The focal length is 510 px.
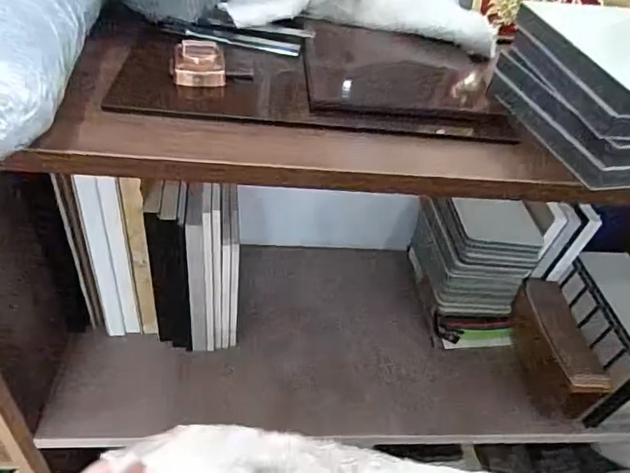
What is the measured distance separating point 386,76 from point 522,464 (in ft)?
2.047

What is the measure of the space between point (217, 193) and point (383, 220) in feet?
1.166

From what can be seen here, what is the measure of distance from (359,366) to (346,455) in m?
0.350

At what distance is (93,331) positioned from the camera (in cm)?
64.7

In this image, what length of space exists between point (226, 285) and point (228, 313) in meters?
0.046

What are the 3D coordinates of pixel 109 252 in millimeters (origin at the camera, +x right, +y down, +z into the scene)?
(-223, 17, 555)

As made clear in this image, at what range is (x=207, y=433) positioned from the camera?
35.5cm

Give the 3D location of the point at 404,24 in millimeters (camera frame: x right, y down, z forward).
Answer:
(86, -203, 490)

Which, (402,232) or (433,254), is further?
(402,232)

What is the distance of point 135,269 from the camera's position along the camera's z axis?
57.1 centimetres

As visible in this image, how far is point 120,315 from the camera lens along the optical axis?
622mm

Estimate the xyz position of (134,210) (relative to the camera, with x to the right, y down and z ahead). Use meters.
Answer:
(-0.181, -0.026, 0.510)

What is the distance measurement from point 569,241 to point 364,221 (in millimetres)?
288

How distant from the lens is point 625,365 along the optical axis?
57.8 centimetres

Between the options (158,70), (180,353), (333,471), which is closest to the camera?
(333,471)

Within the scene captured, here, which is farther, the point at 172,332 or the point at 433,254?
the point at 433,254

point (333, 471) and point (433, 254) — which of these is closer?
point (333, 471)

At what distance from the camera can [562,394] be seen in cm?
59.5

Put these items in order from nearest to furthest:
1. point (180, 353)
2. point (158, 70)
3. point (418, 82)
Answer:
point (158, 70) → point (418, 82) → point (180, 353)

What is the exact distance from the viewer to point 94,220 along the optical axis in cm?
52.0

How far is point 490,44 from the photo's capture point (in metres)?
0.469

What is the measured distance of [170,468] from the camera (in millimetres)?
337

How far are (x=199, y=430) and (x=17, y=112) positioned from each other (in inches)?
9.25
